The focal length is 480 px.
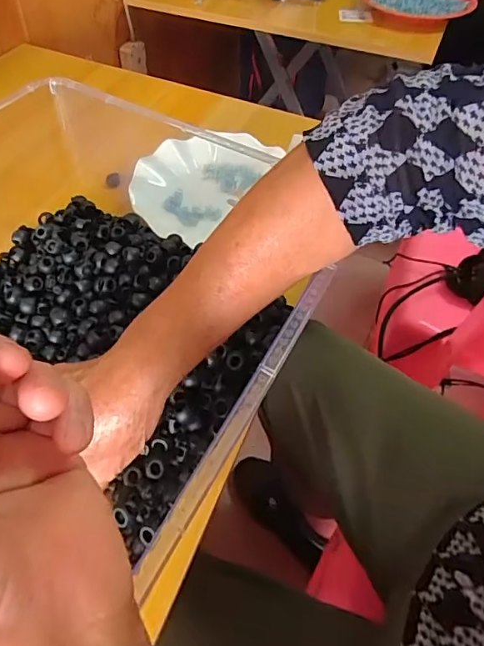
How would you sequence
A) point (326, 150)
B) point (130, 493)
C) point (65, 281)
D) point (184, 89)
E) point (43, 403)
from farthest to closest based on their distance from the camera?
point (184, 89) > point (65, 281) > point (130, 493) > point (326, 150) > point (43, 403)

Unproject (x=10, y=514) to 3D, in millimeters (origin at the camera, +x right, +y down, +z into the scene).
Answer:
(-80, 63, 174)

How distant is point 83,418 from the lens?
7.14 inches

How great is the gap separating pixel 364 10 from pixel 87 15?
1.734ft

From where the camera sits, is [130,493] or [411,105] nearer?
[411,105]

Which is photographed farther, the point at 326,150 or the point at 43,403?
the point at 326,150

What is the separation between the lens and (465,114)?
0.22 metres

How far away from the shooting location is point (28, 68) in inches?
24.38

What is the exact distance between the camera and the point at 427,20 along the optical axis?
30.27 inches

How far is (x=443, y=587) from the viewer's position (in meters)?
0.35

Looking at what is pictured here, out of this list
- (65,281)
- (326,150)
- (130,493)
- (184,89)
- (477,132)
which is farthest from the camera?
(184,89)

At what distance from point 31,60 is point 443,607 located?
74.9cm

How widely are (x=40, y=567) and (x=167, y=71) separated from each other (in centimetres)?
134.9

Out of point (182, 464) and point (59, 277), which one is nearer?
point (182, 464)

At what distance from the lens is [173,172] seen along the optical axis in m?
0.52

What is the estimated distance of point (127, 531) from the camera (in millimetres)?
332

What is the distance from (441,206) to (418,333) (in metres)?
0.45

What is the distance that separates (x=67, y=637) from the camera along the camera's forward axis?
0.15 meters

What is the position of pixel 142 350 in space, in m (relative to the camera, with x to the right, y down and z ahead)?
(-0.055, 0.012, 0.264)

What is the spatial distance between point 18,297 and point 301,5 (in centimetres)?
80.9

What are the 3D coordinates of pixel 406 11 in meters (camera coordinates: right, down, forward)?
(0.292, -0.555, 0.784)

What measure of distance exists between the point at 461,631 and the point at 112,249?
33.9 cm

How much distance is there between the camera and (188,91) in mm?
627
